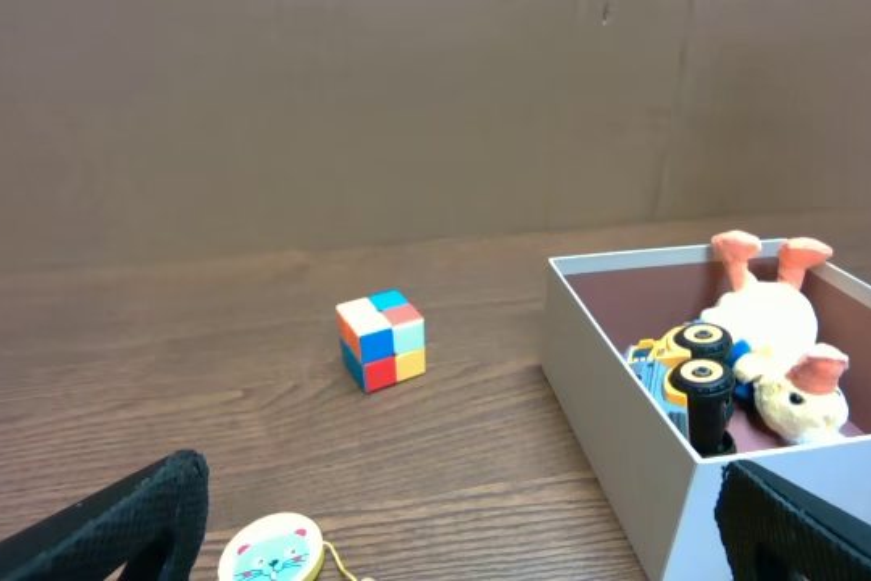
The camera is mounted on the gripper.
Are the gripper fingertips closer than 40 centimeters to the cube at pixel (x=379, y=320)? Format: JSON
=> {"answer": true}
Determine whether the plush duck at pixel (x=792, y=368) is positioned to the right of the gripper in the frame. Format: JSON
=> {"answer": true}
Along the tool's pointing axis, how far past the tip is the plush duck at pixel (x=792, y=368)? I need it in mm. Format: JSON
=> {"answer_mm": 199}
